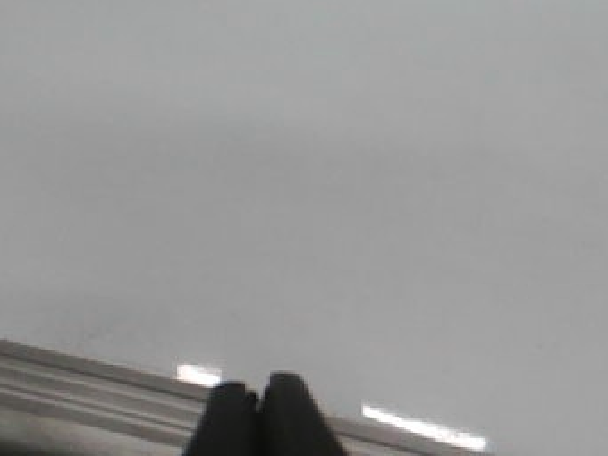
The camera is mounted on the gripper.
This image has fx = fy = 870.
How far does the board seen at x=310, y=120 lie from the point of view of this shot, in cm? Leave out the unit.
18.4

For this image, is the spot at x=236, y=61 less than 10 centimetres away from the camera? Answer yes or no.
No.

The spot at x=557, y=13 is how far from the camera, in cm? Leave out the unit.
18.7

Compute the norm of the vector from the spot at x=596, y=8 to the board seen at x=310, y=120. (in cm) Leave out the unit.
6.5

